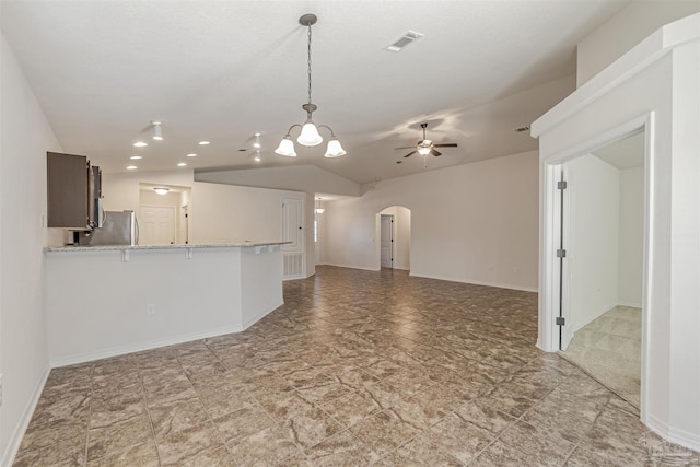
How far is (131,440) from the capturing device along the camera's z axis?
81.4 inches

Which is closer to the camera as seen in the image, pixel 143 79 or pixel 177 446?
pixel 177 446

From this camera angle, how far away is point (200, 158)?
6.29 metres

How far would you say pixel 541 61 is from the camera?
11.2ft

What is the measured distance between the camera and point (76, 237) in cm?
441

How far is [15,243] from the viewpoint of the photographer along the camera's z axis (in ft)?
7.00

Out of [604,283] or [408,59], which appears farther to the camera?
[604,283]

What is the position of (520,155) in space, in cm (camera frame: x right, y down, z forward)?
(378, -172, 725)

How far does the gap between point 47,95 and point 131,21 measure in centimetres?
155

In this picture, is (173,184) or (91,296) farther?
(173,184)

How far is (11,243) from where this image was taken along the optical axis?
6.70 feet

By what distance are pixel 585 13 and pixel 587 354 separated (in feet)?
10.5

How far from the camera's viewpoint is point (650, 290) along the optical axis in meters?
2.17

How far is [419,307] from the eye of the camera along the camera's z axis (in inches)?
224

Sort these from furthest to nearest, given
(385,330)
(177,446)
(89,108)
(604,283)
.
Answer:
(604,283) > (385,330) > (89,108) > (177,446)

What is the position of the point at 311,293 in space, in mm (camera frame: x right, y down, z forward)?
(-844, 1308, 7105)

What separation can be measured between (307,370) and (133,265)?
2.26m

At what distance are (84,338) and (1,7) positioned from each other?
2927 millimetres

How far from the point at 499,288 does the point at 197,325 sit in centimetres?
637

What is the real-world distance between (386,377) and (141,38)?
3.20 metres

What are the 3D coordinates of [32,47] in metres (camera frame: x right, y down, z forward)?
(-2.06, -1.21, 2.12)

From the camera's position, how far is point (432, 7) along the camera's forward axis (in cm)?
223

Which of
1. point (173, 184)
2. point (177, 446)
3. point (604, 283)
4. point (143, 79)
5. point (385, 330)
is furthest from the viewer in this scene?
point (173, 184)
